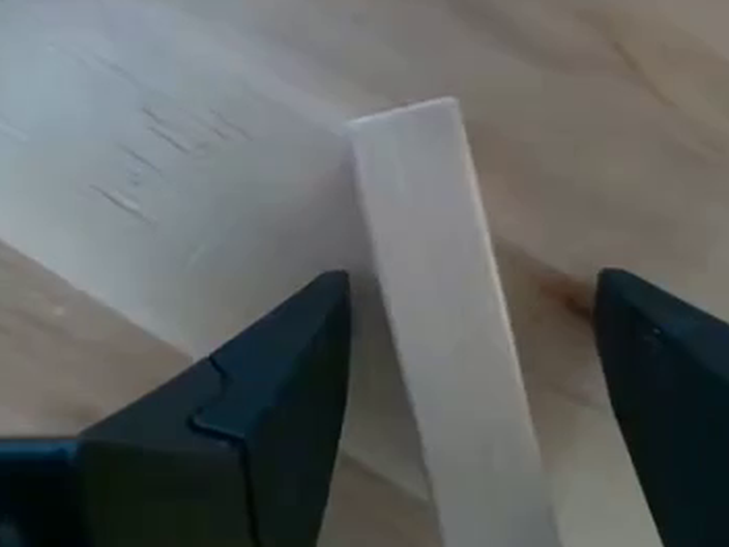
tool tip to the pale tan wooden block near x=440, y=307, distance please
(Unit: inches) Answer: Distance from the claw tips to the pale tan wooden block near x=440, y=307 is estimated at 0.7 inches.
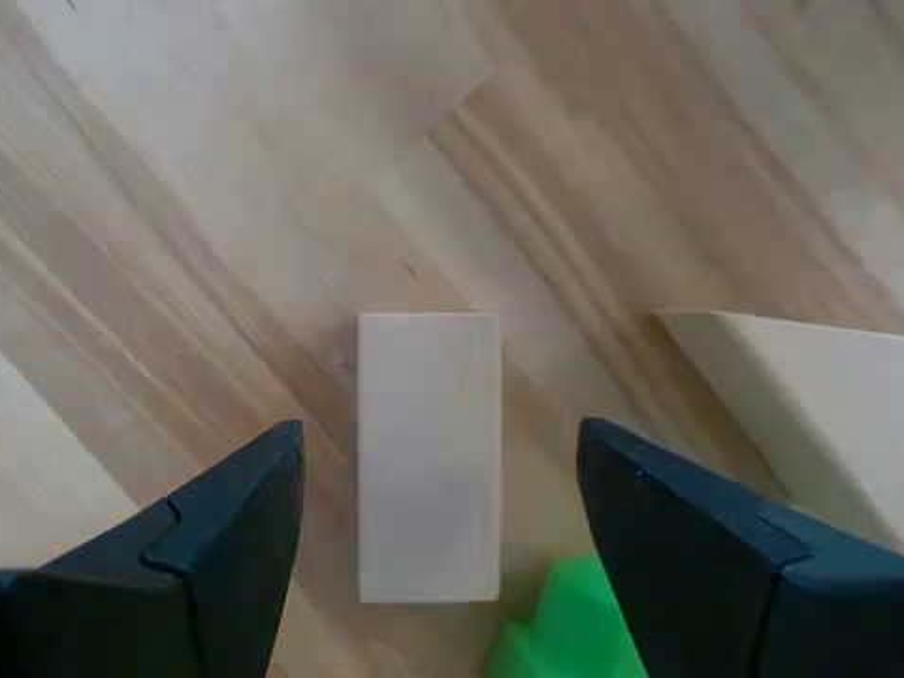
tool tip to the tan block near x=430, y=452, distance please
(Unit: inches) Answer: Distance from the claw tips to the tan block near x=430, y=452 is estimated at 1.5 inches.
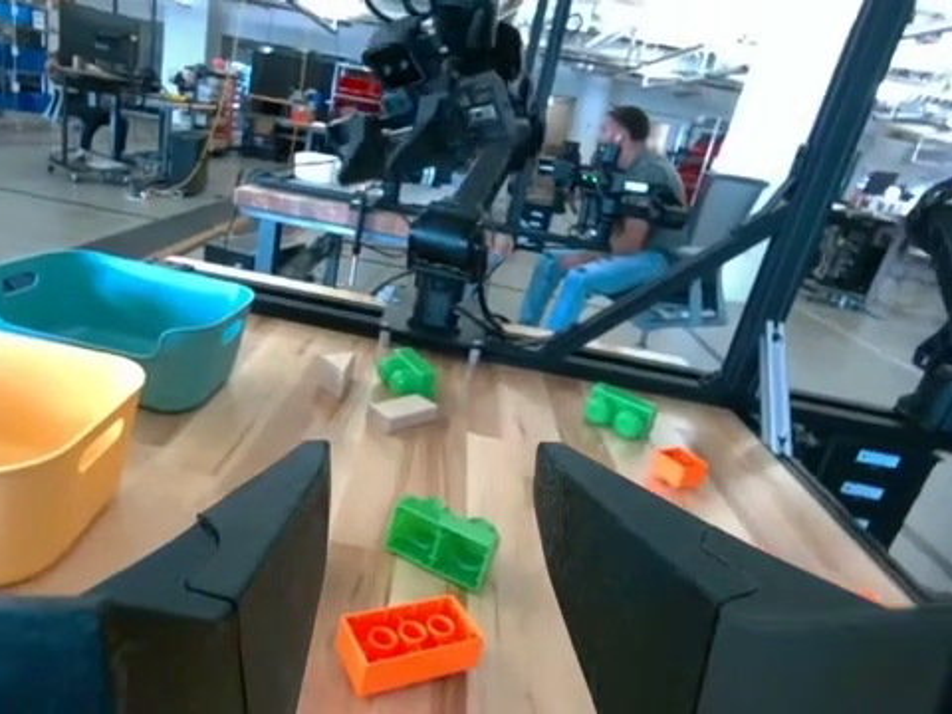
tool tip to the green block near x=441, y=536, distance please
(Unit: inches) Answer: Distance from the claw tips to the green block near x=441, y=536 is estimated at 11.3 inches.
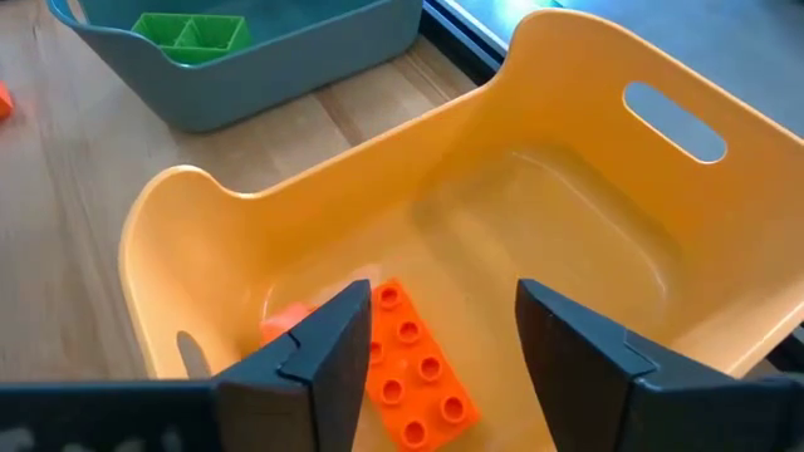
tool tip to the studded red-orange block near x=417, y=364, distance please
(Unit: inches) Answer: Distance from the claw tips to the studded red-orange block near x=417, y=364 is estimated at 2.1 inches.
